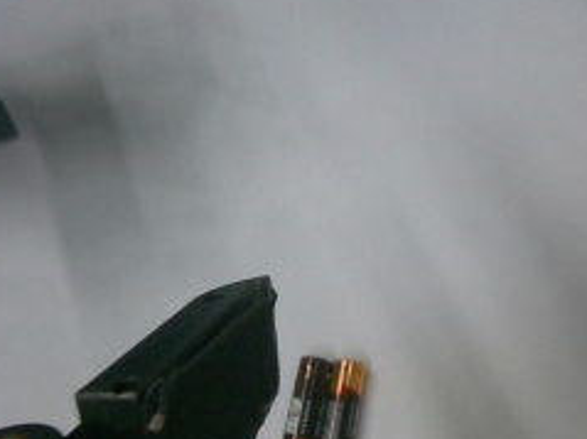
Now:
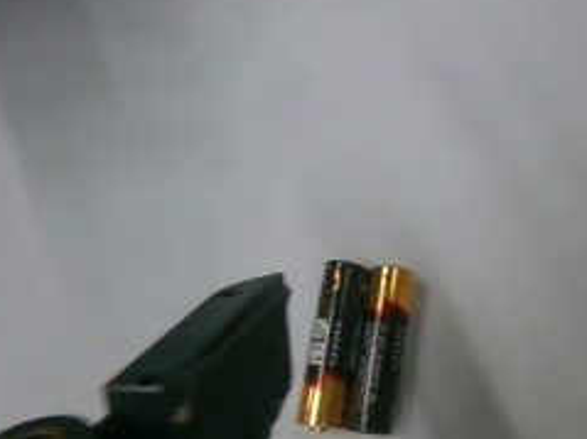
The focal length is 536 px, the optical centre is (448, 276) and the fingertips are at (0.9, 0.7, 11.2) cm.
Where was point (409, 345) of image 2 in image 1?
[360, 418]
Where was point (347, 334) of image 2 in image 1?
[314, 410]
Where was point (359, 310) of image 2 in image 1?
[324, 393]
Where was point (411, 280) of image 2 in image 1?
[362, 370]
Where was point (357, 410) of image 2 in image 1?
out of view
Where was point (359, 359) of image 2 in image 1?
[322, 429]
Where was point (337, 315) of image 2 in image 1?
[308, 395]
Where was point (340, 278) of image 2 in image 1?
[310, 369]
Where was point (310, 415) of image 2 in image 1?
out of view
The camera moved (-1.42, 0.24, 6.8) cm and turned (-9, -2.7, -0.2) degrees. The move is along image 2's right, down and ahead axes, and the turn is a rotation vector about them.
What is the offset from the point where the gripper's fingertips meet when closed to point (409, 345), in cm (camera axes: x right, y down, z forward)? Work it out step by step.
Match in image 1: (360, 418)
Lens distortion: small
Corrected for the turn = (360, 418) rotated by (9, 2.7, 0.2) degrees = (388, 330)
Disparity in x = 388 - 409 = -21 px
Pixels from centre = 388 - 448 = -60 px
Depth = (focal length * move right - pixels from centre * move ahead) / disparity = (536 * (-1.42) - (-60) * 6.8) / (-21) = (-761.12 - (-408)) / (-21) = -353.12 / (-21) = 16.8 cm
Right of the camera = (x - centre x) * depth / focal length = (409 - 448) * 16.8 / 536 = -1.2 cm
Down from the camera = (y - centre y) * depth / focal length = (345 - 276) * 16.8 / 536 = 2.2 cm
From the fingertips = (right, down, depth) - fingertips = (-1.2, 2.2, 16.8) - (0.9, 0.7, 11.2) = (-2.1, 1.5, 5.6) cm
If I closed now, would that point be between the fingertips? no
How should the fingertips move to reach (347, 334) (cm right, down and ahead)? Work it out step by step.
Match in image 1: (314, 410)
Lens distortion: small
Corrected for the turn = (314, 410) rotated by (9, 2.7, 0.2) degrees = (343, 322)
Disparity in y = 322 - 334 = -12 px
Pixels from centre = 322 - 276 = 46 px
Depth = (focal length * move down - pixels from centre * move ahead) / disparity = (536 * 0.24 - 46 * 6.8) / (-12) = (128.64 - 312.8) / (-12) = -184.16 / (-12) = 15.3 cm
Right of the camera = (x - centre x) * depth / focal length = (347 - 448) * 15.3 / 536 = -2.9 cm
Down from the camera = (y - centre y) * depth / focal length = (334 - 276) * 15.3 / 536 = 1.7 cm
From the fingertips = (right, down, depth) - fingertips = (-2.9, 1.7, 15.3) - (0.9, 0.7, 11.2) = (-3.8, 1.0, 4.1) cm
If I closed now, would that point be between the fingertips? no
